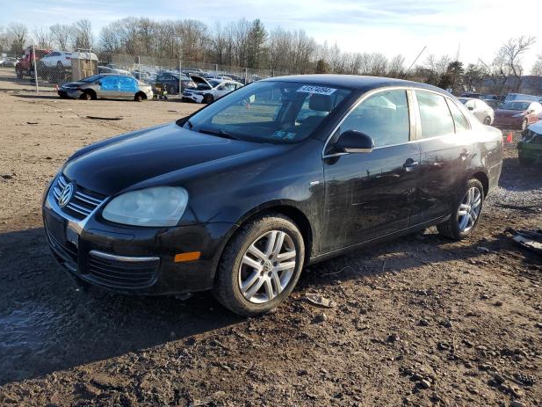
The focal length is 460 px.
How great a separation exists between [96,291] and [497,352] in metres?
2.90

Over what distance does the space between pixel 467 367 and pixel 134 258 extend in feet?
7.23

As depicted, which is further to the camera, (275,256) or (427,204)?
(427,204)

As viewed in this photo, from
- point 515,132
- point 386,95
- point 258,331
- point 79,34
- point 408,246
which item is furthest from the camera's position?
point 79,34

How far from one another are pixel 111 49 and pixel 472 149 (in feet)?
265

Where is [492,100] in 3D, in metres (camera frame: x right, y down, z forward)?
(16.43, -7.63, 33.63)

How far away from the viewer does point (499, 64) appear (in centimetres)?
6076

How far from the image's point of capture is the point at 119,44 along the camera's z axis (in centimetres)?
7948

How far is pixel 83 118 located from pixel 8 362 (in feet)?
42.5

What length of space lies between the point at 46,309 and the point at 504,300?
142 inches

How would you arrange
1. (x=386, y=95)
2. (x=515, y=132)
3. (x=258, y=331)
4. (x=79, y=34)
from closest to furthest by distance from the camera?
1. (x=258, y=331)
2. (x=386, y=95)
3. (x=515, y=132)
4. (x=79, y=34)

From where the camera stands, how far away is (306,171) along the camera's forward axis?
334cm

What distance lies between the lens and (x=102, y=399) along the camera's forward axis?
2.42 meters

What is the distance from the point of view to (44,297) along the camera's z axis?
3359 millimetres

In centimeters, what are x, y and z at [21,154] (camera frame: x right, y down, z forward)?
(-447, -88, 818)

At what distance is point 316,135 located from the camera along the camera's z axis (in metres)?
3.54

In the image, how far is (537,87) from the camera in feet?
236

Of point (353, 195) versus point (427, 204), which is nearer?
point (353, 195)

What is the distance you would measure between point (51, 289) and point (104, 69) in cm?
2975

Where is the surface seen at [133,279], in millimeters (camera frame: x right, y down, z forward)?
(-862, 475, 2872)

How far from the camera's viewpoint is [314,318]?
3.33 meters

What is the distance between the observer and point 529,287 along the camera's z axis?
416cm
